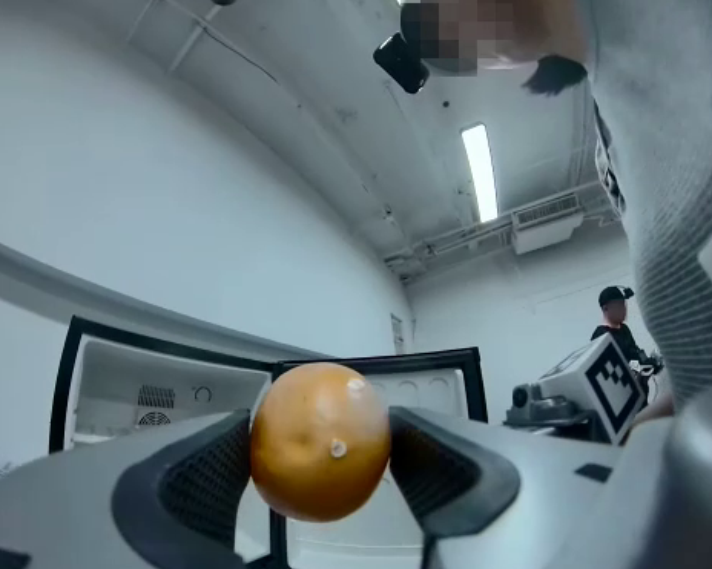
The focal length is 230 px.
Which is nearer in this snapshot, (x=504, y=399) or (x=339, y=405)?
(x=339, y=405)

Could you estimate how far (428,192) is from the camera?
116.57 inches

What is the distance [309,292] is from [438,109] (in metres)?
2.252

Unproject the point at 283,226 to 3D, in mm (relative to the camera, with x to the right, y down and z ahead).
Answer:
(-586, -484, 1796)

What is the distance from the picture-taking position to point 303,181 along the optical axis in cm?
233.2

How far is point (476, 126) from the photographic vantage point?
1.682 m

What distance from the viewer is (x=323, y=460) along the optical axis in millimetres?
82

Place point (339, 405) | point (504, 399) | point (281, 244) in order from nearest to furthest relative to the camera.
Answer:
point (339, 405) → point (281, 244) → point (504, 399)

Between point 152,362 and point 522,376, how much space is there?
386.3 centimetres

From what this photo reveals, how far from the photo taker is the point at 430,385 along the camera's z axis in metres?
0.426

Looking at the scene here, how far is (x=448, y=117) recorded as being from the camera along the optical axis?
2127mm

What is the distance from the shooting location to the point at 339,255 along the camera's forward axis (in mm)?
2483

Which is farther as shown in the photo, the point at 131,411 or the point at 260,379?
the point at 260,379

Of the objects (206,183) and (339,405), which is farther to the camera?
(206,183)

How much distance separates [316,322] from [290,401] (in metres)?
1.728

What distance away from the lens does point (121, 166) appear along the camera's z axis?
74.2 cm

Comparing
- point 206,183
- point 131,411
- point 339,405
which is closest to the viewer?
point 339,405

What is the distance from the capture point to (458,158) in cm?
255.2

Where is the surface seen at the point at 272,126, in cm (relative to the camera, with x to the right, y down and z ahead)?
(-74.1, -151.6, 186.0)

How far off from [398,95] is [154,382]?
273.0 centimetres

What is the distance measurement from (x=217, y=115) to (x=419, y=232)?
119.81 inches

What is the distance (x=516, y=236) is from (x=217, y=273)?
12.507 ft

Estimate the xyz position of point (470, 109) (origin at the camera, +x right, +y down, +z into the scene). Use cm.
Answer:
(125.0, -181.5, 204.1)
